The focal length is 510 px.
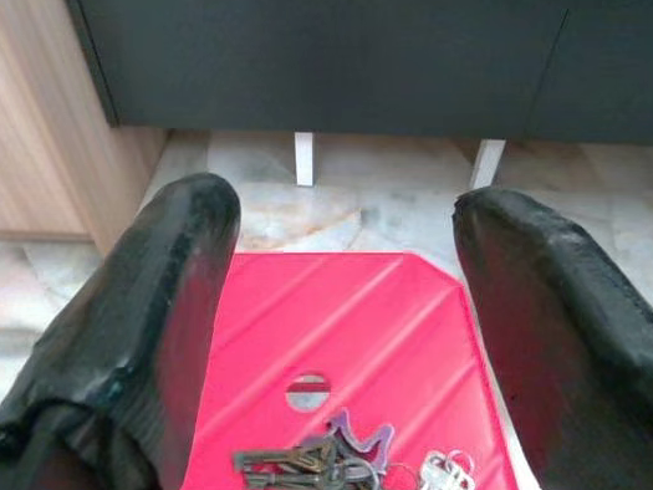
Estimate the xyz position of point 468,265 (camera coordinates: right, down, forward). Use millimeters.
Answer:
(27, 4, 98)

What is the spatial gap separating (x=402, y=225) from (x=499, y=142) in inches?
10.88

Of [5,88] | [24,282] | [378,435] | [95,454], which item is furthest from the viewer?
[24,282]

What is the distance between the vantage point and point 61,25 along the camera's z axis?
2.652 ft

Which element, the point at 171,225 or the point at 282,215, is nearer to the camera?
the point at 171,225

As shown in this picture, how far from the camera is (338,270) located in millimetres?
451

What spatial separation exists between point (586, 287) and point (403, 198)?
3.851ft

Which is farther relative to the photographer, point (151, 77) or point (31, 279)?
point (31, 279)

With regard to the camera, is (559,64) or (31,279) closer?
(559,64)

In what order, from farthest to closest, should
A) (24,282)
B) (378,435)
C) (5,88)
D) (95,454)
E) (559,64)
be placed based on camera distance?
(24,282)
(559,64)
(5,88)
(378,435)
(95,454)

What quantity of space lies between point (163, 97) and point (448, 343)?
0.710m

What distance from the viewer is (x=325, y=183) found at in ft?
4.102

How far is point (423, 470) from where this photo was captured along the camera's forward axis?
1.090 feet

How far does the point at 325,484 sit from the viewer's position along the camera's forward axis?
0.313 m

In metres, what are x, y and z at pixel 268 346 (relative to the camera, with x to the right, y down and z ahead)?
(-0.046, 0.079, 0.395)

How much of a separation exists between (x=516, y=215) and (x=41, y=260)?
115.8 centimetres

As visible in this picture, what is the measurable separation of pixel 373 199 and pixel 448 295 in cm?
79.3

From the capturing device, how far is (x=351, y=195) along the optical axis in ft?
4.000

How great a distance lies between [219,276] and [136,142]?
113.4 cm

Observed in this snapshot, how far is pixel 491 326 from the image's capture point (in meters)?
0.089

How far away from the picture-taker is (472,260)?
3.76 inches

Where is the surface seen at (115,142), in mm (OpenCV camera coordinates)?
(-433, -210, 1015)

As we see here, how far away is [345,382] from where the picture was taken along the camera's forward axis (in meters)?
0.376
